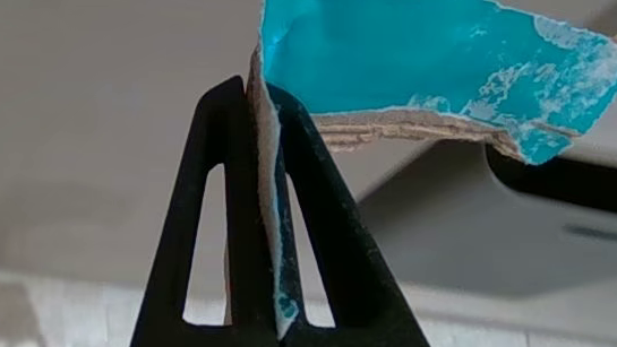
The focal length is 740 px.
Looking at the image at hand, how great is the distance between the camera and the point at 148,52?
32.5cm

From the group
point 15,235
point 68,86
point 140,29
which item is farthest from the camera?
point 15,235

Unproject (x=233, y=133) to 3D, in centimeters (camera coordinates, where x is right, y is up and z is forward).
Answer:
(-1.2, 0.6, 11.4)

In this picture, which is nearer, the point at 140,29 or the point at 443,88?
the point at 443,88

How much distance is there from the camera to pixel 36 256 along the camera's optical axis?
2.111ft

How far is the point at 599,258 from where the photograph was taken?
2.169 ft

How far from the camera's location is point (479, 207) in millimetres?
574

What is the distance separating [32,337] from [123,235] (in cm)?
20.0

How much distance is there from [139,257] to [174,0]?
1.267 ft

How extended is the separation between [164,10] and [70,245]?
0.368 meters

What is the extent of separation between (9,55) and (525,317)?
0.690m

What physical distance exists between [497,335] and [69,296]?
481mm

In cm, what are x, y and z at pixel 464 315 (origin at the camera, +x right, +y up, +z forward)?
(16.5, -15.5, 84.7)

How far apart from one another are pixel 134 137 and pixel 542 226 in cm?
33.3

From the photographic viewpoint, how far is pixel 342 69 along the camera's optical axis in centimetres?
12.2

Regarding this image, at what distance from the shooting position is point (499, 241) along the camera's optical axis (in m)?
0.635

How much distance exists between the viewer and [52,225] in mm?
565

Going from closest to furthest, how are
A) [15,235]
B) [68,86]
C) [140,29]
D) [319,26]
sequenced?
[319,26] < [140,29] < [68,86] < [15,235]

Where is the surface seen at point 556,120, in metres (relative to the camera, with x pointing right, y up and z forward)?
(0.042, 0.009, 0.134)

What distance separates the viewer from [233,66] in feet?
1.092

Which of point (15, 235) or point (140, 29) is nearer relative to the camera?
point (140, 29)

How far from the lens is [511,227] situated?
600 mm

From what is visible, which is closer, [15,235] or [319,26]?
[319,26]
